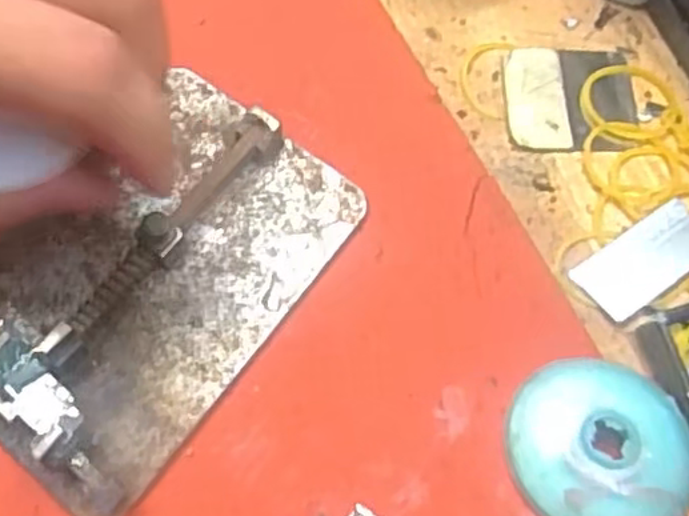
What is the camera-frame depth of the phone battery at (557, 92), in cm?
25.1
